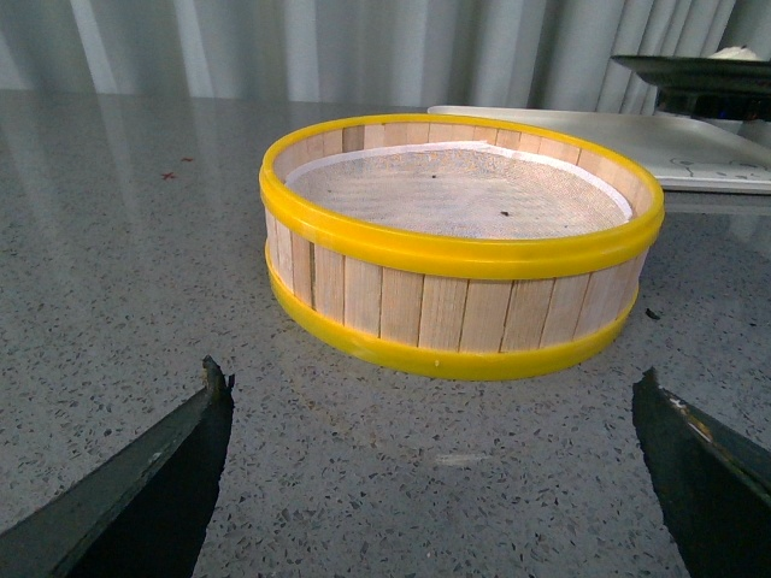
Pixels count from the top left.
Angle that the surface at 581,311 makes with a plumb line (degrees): 1°
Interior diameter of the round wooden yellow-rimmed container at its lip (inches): 8.5 inches
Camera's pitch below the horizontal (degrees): 32°
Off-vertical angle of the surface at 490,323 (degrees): 0°
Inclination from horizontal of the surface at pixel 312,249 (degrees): 87°
